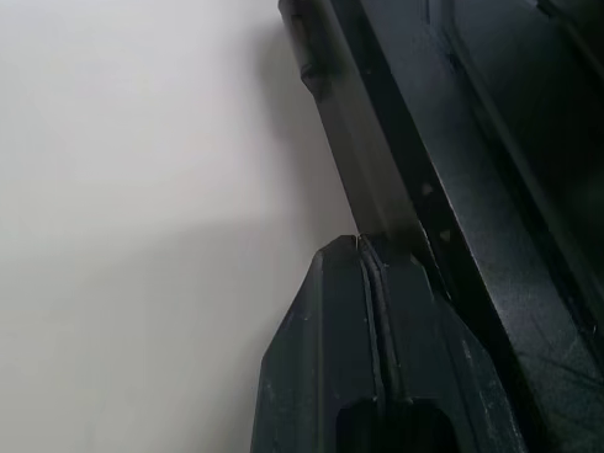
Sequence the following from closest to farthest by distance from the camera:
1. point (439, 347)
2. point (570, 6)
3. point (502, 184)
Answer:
1. point (439, 347)
2. point (502, 184)
3. point (570, 6)

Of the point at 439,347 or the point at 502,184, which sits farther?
the point at 502,184

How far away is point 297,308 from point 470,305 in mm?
27

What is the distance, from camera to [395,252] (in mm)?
82

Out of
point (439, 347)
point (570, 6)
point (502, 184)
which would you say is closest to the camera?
point (439, 347)

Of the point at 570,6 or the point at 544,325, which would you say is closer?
the point at 544,325

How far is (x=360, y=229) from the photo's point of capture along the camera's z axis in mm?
107

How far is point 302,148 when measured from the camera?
0.119m

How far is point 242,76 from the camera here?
12.6cm

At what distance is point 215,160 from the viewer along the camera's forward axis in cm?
11.4

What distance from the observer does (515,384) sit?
0.070 meters

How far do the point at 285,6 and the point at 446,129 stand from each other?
0.184 feet

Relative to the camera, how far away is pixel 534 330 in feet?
0.239

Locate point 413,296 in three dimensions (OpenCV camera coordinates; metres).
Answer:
(0.016, 0.010, 0.072)

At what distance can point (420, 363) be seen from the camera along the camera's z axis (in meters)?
0.061

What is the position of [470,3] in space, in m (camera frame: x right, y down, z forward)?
(0.038, -0.051, 0.109)

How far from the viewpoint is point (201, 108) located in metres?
0.119

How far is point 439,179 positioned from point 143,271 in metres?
0.060

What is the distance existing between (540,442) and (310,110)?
8.9cm

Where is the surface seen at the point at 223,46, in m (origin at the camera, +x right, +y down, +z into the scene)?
(-0.021, -0.048, 0.129)

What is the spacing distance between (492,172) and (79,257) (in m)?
0.081

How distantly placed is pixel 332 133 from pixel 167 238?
46 mm

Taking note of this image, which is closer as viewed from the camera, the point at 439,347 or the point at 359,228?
the point at 439,347
